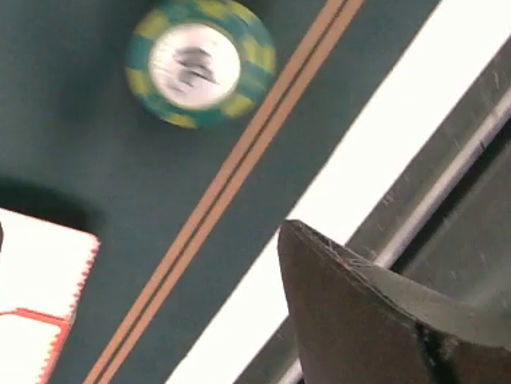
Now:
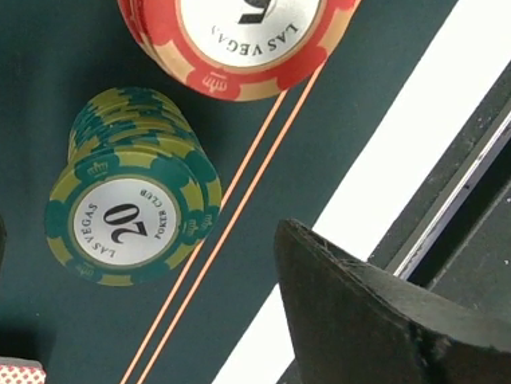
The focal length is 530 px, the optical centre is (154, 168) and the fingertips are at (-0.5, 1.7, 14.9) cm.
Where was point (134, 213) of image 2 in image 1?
[204, 57]
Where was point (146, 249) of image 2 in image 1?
[211, 94]
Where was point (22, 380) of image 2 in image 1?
[76, 245]
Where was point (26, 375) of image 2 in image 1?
[80, 241]
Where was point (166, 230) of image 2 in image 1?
[229, 79]
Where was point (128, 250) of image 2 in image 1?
[195, 93]
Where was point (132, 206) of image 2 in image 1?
[202, 50]
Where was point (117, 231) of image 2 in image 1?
[188, 73]
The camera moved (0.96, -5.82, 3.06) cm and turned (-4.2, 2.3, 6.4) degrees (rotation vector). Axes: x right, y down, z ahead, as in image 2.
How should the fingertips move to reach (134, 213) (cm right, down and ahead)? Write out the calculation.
In image 1: (204, 57)
Lens distortion: small
Corrected for the turn = (204, 57) rotated by (4.2, -2.3, -6.4) degrees = (168, 12)
Shift in y = 12 - 213 = -201 px
Pixels from centre = 12 - 168 = -156 px
Depth = (focal length · move down - pixels from centre · move ahead) / shift = (530 · (-5.82) - (-156) · 3.06) / (-201) = (-3084.6 - (-477.36)) / (-201) = -2607.24 / (-201) = 13.0 cm
Right of the camera = (x - centre x) · depth / focal length = (134 - 154) · 13.0 / 530 = -0.5 cm
Down from the camera = (y - centre y) · depth / focal length = (213 - 168) · 13.0 / 530 = 1.1 cm
Offset = (right, down, depth) - fingertips = (-0.5, 1.1, 13.0) - (-0.5, 1.7, 14.9) = (0.0, -0.6, -1.9) cm
Is that point where the fingertips would close? no
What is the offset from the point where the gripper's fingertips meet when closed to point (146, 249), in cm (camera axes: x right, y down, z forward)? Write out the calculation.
In image 1: (211, 94)
Lens distortion: small
Corrected for the turn = (211, 94) rotated by (4.2, -2.3, -6.4) degrees = (179, 49)
Shift in y = 49 - 249 = -200 px
Pixels from centre = 49 - 168 = -119 px
Depth = (focal length · move down - pixels from centre · move ahead) / shift = (530 · (-5.82) - (-119) · 3.06) / (-200) = (-3084.6 - (-364.14)) / (-200) = -2720.46 / (-200) = 13.6 cm
Right of the camera = (x - centre x) · depth / focal length = (146 - 154) · 13.6 / 530 = -0.2 cm
Down from the camera = (y - centre y) · depth / focal length = (249 - 168) · 13.6 / 530 = 2.1 cm
Offset = (right, down, depth) - fingertips = (-0.2, 2.1, 13.6) - (-0.5, 1.7, 14.9) = (0.3, 0.4, -1.3) cm
Is that point where the fingertips would close? yes
